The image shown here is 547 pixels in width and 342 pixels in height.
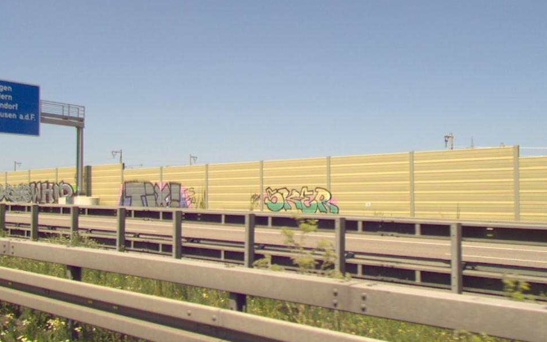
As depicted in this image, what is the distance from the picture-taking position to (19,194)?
5563 centimetres

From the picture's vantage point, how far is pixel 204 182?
3891 centimetres

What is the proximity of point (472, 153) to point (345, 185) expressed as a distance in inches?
279

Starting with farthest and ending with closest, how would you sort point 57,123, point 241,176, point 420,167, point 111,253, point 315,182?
point 57,123 → point 241,176 → point 315,182 → point 420,167 → point 111,253

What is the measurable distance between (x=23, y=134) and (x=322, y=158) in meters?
24.4

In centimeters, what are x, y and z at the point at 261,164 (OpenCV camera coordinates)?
(-75, -40, 3548)

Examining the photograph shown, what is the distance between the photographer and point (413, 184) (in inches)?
1153

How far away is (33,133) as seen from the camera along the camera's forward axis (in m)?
43.6

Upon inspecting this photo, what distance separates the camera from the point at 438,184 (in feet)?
93.2

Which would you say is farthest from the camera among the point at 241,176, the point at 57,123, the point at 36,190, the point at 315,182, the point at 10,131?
the point at 36,190

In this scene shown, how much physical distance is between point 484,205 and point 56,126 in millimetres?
33680

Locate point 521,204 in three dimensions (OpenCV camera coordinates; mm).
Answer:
(11032, 1460, 25990)

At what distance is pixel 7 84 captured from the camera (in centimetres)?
4201

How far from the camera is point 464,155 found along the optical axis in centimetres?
2766

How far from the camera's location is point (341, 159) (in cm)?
3190

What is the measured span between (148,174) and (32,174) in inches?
697

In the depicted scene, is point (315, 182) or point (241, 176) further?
point (241, 176)

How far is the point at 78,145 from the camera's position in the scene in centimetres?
4703

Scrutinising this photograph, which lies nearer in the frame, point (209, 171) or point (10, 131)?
point (209, 171)

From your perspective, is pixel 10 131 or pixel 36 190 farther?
pixel 36 190

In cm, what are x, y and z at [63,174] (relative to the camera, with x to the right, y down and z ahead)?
(-1908, 27, 5069)

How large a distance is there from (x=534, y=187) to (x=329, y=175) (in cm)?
1063

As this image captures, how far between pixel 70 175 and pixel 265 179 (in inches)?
903
